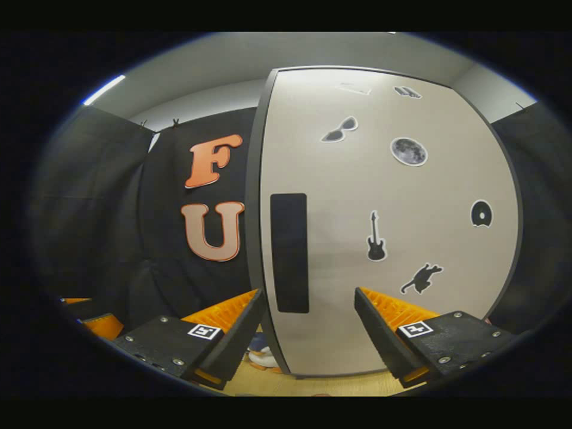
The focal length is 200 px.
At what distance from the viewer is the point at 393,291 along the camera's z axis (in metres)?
0.176

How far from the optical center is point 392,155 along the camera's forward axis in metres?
0.192

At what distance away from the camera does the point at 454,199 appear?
170mm

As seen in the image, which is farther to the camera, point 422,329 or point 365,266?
point 365,266

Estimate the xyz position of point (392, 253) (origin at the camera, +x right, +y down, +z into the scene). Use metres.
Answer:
(0.117, 0.049, 0.181)

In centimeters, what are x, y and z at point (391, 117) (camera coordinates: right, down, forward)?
(14.1, -15.5, 19.9)

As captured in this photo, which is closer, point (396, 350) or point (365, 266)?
point (396, 350)

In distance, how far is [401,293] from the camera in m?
0.174

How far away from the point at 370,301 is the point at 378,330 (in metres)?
0.036

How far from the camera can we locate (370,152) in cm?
19.8

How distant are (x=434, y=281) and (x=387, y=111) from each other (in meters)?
0.268

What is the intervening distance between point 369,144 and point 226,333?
248 millimetres

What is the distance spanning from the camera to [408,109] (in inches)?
7.72

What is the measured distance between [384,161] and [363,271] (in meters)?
0.148

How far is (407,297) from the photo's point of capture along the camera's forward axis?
0.171 m

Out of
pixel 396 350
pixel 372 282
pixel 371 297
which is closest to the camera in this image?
pixel 396 350

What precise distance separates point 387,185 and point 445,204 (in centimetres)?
8.7

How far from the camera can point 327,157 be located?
20.6 cm

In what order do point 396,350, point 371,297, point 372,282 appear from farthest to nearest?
point 372,282, point 371,297, point 396,350

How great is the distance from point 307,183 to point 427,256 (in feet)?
0.568

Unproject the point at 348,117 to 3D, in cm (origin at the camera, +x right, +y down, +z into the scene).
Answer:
(7.9, -14.8, 21.0)

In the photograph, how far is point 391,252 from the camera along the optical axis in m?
0.181
